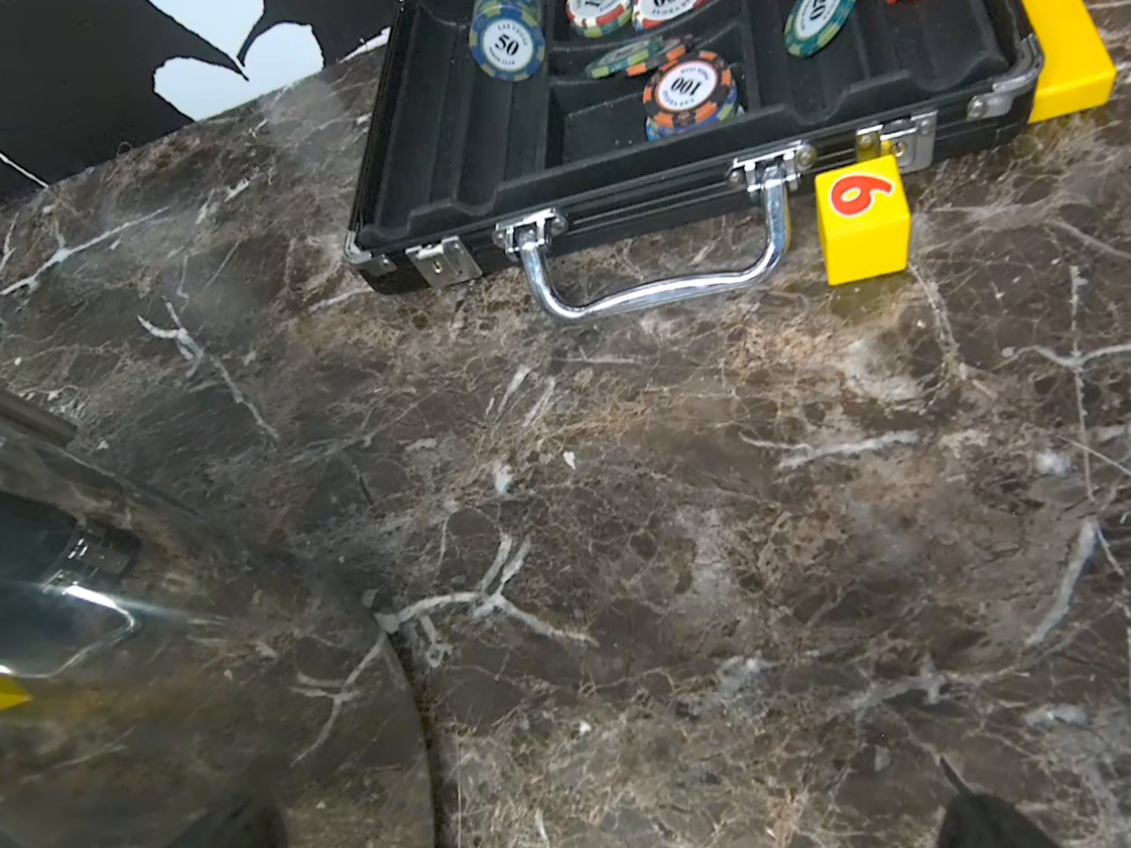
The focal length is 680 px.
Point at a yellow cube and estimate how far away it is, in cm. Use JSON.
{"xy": [862, 217], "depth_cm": 23.1}
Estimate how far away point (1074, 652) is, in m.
0.19
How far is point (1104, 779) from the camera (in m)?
0.18
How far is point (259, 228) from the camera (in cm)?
40.0
